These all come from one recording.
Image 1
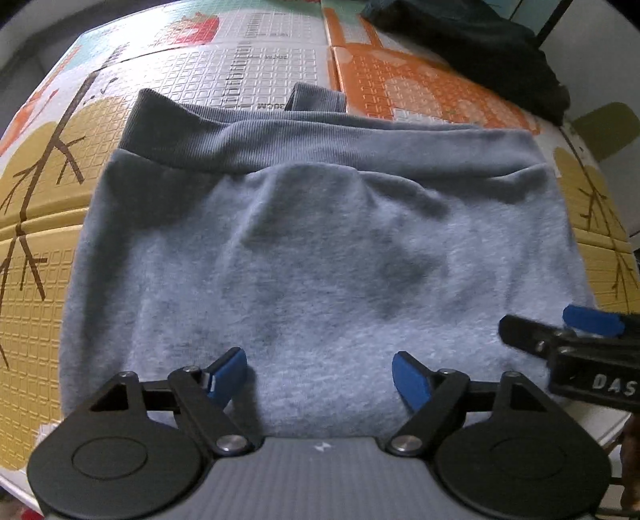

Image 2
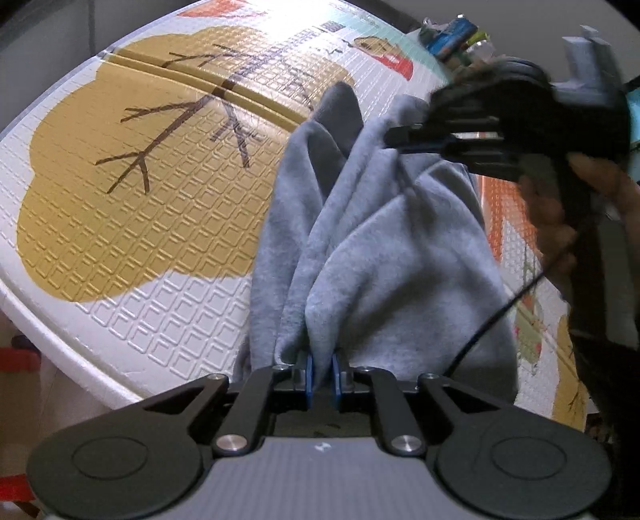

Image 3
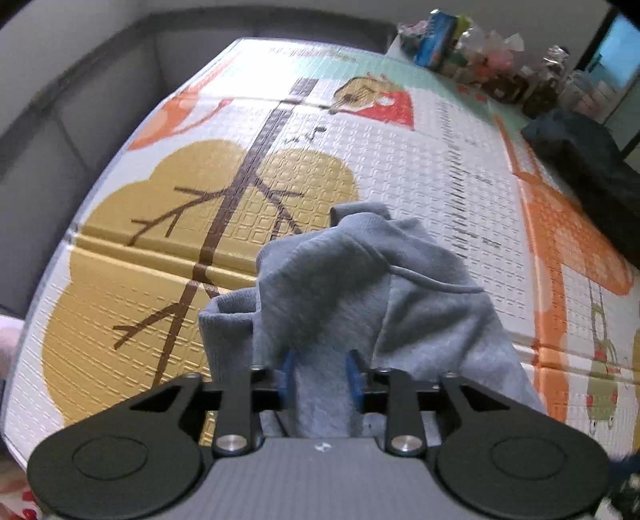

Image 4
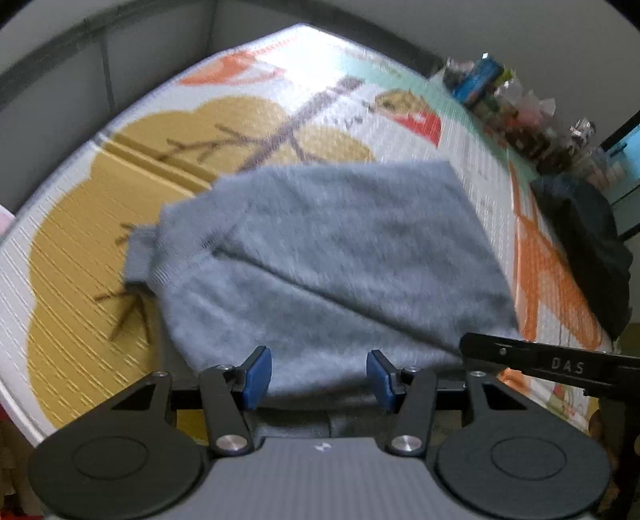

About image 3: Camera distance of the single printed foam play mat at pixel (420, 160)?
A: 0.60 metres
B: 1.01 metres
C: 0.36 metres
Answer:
C
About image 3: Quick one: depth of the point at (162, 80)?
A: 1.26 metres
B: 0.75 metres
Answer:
A
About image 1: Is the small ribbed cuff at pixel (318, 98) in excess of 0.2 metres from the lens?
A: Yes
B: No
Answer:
A
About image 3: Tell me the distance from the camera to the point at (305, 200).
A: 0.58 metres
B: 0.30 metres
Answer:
B
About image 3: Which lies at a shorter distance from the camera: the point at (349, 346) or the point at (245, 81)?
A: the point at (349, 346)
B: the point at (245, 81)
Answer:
A
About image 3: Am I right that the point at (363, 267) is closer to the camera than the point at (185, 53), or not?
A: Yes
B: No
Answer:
A
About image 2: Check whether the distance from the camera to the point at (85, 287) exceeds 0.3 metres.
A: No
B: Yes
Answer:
A
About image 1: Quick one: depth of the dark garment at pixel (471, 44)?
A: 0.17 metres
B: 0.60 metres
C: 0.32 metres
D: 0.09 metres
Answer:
C
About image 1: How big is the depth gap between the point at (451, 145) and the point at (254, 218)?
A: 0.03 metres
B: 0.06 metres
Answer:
B
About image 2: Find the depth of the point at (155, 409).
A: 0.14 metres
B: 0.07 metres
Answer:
B
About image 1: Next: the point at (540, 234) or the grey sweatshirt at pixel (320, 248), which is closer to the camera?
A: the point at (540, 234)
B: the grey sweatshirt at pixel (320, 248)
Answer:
B
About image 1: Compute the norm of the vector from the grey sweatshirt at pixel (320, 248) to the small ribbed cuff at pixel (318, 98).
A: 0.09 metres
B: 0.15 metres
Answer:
B
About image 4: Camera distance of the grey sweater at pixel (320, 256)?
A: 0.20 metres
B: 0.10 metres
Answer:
A
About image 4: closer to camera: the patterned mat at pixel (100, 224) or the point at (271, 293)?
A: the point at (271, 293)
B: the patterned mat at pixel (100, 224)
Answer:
A
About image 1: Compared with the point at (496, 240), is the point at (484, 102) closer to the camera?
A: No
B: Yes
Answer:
A
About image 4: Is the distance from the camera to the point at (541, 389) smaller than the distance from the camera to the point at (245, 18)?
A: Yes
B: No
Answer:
A
